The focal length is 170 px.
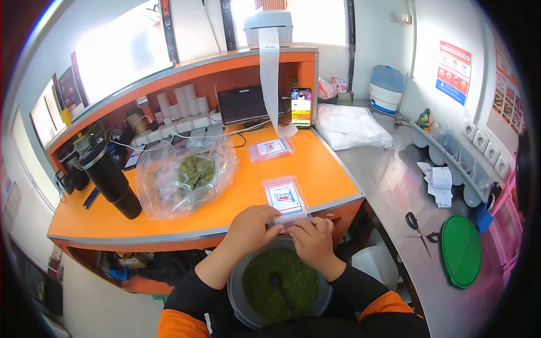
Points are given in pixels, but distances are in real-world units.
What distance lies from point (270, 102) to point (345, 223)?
45.3 cm

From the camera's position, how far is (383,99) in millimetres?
830

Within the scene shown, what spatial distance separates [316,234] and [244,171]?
0.874ft

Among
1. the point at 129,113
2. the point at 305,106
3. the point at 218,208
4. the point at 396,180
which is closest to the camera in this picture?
the point at 218,208

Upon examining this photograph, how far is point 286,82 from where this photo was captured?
27.87 inches

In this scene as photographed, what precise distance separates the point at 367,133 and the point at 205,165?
59.4cm

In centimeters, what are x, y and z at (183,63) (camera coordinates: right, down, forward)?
(-39.8, -53.5, 65.8)

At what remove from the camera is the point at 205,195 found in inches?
15.44

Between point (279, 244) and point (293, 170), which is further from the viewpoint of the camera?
point (293, 170)

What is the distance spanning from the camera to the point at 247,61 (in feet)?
1.608

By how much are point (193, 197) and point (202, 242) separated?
0.365 ft

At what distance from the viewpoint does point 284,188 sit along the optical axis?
1.347 feet

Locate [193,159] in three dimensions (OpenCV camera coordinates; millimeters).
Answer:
(-196, -34, 448)

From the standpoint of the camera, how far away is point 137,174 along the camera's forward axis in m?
0.343

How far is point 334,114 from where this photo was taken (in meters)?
0.655

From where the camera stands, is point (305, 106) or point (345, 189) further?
point (345, 189)

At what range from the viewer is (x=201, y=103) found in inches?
30.03

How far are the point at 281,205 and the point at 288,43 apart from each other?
1.775 ft

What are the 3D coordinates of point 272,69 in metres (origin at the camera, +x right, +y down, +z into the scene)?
(0.024, -0.323, 0.478)

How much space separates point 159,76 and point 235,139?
35.6cm

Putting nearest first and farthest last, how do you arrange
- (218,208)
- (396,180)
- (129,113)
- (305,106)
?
(218,208) < (396,180) < (305,106) < (129,113)

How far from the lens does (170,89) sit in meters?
0.680

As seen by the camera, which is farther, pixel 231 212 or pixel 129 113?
pixel 129 113
